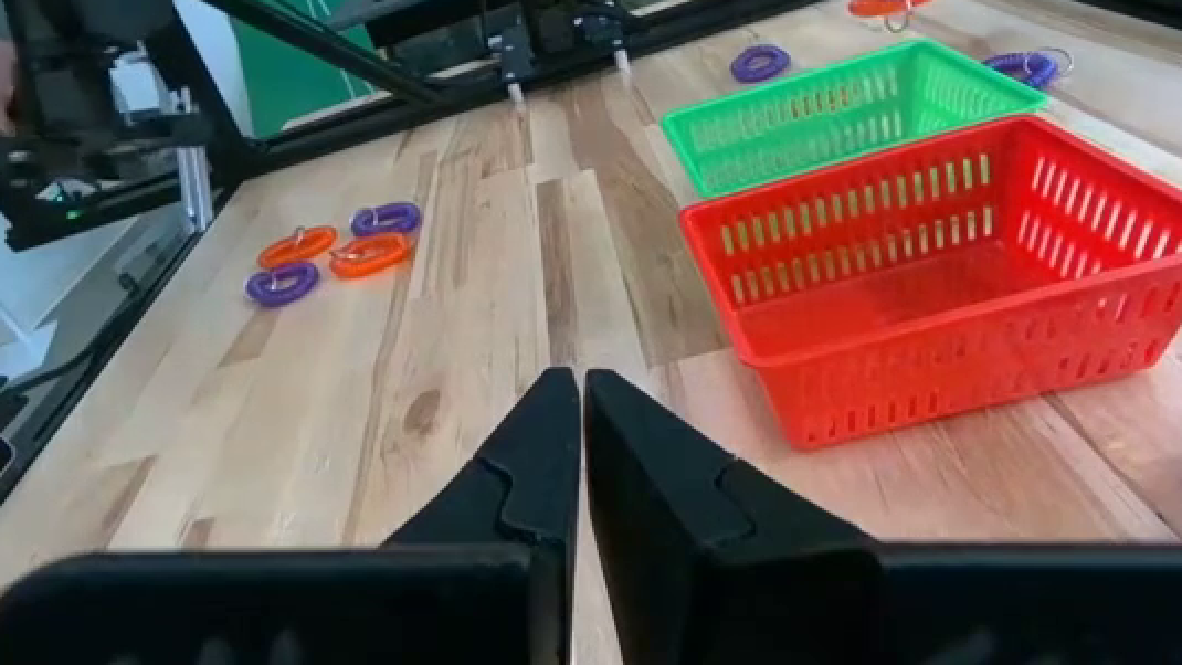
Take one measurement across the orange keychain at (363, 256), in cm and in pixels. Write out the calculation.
Physical size: about 6.0 cm
Edges: (329, 265), (408, 245)
Size in pixels = sqrt((408 - 329)^2 + (265 - 245)^2) = 81 px
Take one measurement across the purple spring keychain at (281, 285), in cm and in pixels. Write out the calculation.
Physical size: about 5.4 cm
Edges: (249, 295), (319, 274)
Size in pixels = sqrt((319 - 249)^2 + (295 - 274)^2) = 73 px
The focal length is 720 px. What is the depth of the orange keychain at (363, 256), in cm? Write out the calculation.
Distance from the camera = focal length * physical size / size in pixels = 720 * 6.0 / 81 = 53.3 cm
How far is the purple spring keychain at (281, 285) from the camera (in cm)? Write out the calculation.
Distance from the camera = focal length * physical size / size in pixels = 720 * 5.4 / 73 = 53.3 cm
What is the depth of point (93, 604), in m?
0.034
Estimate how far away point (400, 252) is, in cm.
50.0
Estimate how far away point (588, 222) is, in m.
0.463
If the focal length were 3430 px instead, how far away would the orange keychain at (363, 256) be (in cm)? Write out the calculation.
Distance from the camera = focal length * physical size / size in pixels = 3430 * 6.0 / 81 = 254.1 cm
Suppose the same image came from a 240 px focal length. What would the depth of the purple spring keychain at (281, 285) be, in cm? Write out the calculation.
Distance from the camera = focal length * physical size / size in pixels = 240 * 5.4 / 73 = 17.8 cm
